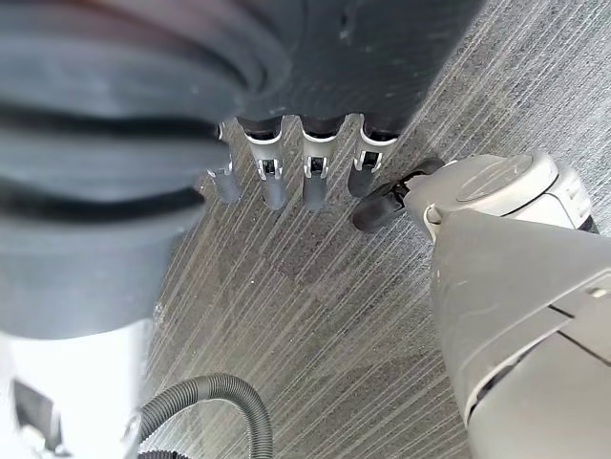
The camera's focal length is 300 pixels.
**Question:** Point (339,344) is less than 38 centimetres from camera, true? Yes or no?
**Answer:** No

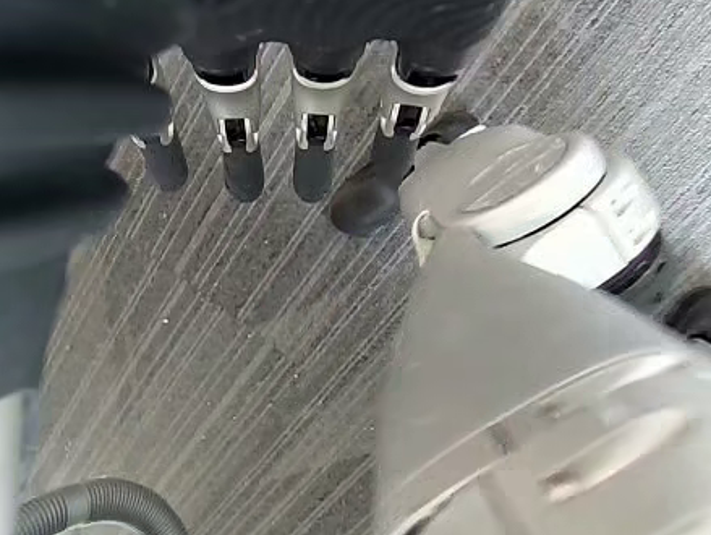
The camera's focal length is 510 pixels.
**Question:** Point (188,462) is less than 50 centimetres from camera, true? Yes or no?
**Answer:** No

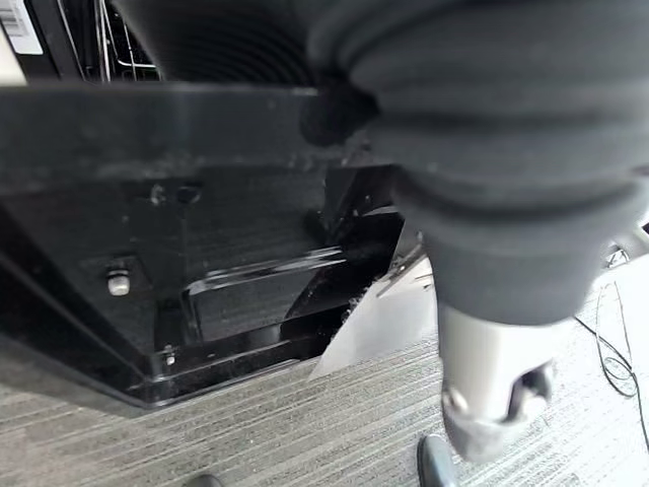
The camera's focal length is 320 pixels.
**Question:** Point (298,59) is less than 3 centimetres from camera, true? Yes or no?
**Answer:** No

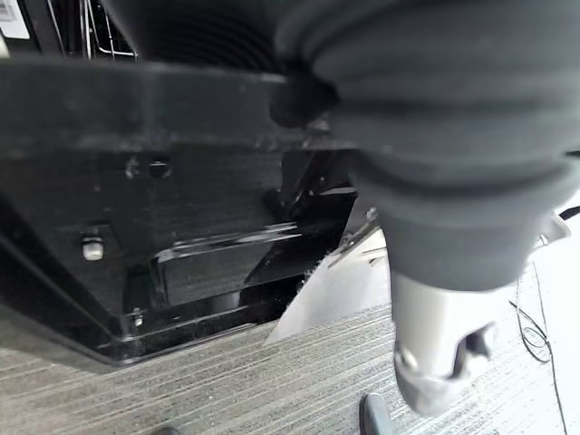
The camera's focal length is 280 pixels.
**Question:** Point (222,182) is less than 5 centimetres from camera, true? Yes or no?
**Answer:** No

